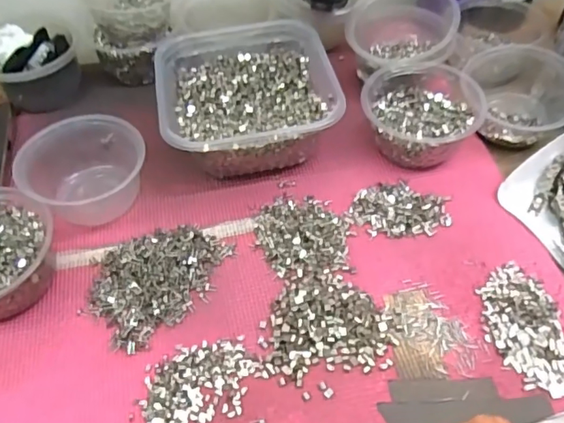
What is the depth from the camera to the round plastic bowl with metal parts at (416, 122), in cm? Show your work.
Opposite edges: (360, 105), (487, 105)
Physical size across the line of sight ≈ 13.0 cm
Size in the image = 487 - 360 = 127 px
Focal length ≈ 510 px
Distance = focal length × physical size / size in the image = 510 × 13.0 / 127 = 52.2 cm
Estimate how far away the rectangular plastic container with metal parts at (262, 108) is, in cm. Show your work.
Opposite edges: (156, 98), (345, 98)
Physical size across the line of sight ≈ 20.0 cm
Size in the image = 345 - 156 = 189 px
Distance = focal length × physical size / size in the image = 510 × 20.0 / 189 = 54.0 cm
